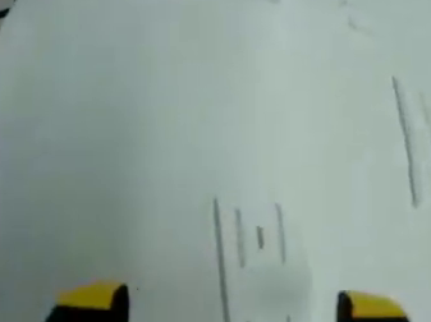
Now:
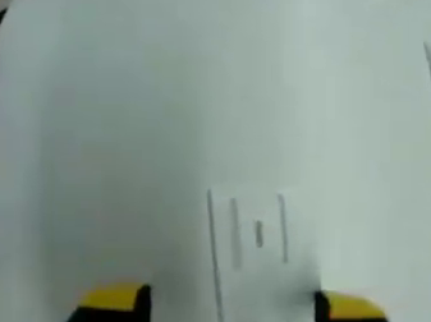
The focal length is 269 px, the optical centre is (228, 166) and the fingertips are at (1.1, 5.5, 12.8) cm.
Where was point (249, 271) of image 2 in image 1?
[253, 271]
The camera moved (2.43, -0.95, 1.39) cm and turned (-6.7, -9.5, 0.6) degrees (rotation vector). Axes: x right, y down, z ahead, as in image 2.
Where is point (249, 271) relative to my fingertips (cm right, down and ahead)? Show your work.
Same point in image 1: (253, 271)
Lens distortion: small
Without the rotation = (253, 271) rotated by (6.7, 9.5, -0.6) degrees = (298, 238)
Disparity in x = 298 - 249 = 49 px
Pixels from centre = 298 - 228 = 70 px
Depth = (focal length · move right - pixels from centre · move ahead) / disparity = (269 · 2.43 - 70 · 1.39) / 49 = (653.67 - 97.3) / 49 = 556.37 / 49 = 11.4 cm
Right of the camera ≈ 0.9 cm
Down from the camera ≈ 4.7 cm
From the fingertips = (right, down, depth) - fingertips = (0.9, 4.7, 11.4) - (1.1, 5.5, 12.8) = (-0.2, -0.8, -1.4) cm
Between the fingers? yes
